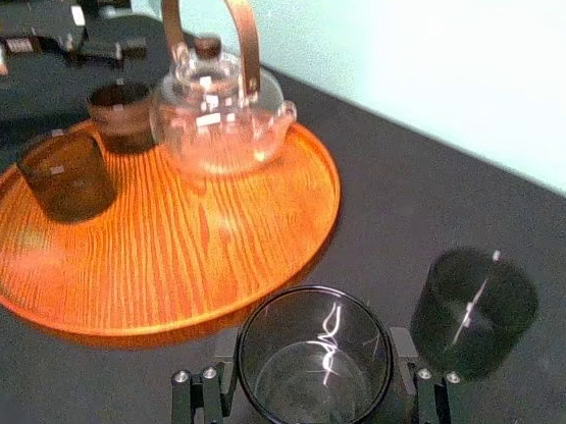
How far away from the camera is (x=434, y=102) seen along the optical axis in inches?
18.72

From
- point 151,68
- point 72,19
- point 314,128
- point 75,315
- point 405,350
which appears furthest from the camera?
point 151,68

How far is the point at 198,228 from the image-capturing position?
0.370m

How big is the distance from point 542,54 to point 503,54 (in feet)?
0.117

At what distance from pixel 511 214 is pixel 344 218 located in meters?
0.165

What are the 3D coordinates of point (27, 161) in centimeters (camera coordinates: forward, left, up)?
(36.6, 22.8, 4.5)

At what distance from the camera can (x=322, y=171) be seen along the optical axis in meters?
0.429

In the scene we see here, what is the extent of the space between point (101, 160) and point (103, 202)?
39 mm

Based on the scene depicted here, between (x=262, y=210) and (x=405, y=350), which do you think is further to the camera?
(x=262, y=210)

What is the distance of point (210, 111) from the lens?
38.2 cm

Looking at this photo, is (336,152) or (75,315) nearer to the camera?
(75,315)

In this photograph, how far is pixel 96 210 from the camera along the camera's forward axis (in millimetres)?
378

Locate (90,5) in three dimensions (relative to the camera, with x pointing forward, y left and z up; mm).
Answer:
(442, 206, 222)

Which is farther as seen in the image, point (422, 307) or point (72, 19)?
point (72, 19)

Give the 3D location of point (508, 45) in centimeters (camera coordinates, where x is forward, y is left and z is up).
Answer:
(38.5, -22.1, 16.4)

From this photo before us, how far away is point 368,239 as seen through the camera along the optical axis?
36.3 cm

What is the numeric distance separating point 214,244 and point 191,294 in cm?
5.5

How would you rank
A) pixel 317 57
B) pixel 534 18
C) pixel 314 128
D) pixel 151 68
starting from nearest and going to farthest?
pixel 534 18 < pixel 314 128 < pixel 317 57 < pixel 151 68

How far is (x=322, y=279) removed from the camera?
32.8 cm

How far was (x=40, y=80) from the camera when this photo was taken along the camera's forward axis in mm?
631

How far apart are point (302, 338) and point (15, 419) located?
0.191 m

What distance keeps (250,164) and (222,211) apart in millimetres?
54

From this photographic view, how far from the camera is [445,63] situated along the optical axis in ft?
1.453
